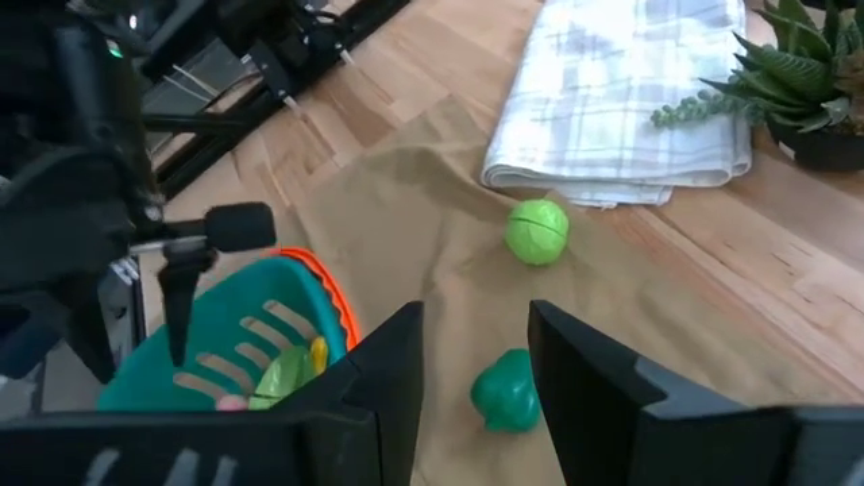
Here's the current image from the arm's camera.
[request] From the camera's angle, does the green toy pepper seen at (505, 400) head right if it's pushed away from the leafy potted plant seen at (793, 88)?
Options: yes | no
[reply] no
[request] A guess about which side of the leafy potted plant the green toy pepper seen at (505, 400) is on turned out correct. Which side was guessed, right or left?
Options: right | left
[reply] left
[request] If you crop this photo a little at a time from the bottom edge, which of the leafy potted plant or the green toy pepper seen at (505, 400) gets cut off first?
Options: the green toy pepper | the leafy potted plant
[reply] the green toy pepper
